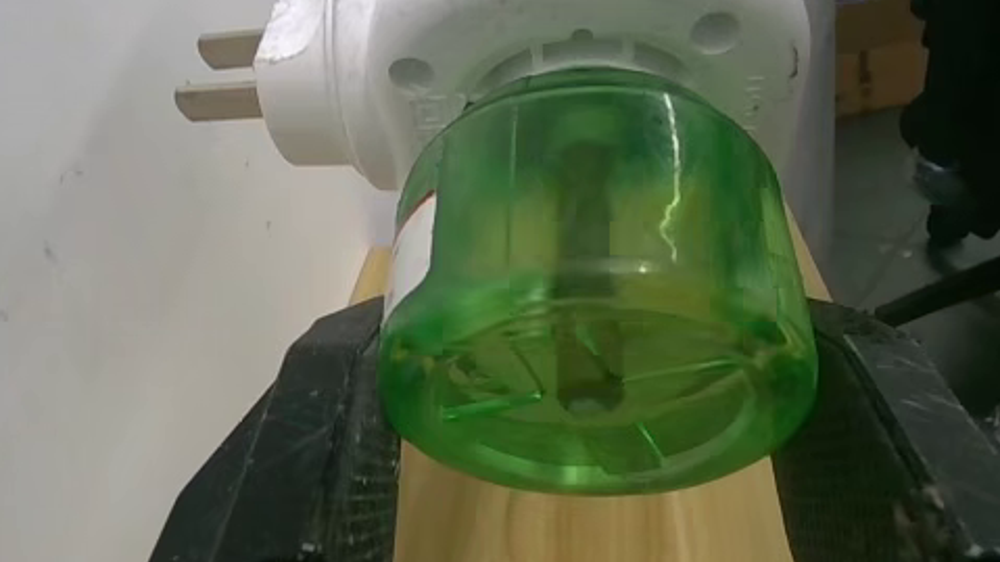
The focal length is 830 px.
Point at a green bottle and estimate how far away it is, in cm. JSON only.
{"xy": [516, 287], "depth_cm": 6.7}
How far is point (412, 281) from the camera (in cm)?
7.5
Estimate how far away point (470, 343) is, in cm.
7.1
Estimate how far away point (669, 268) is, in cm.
6.6
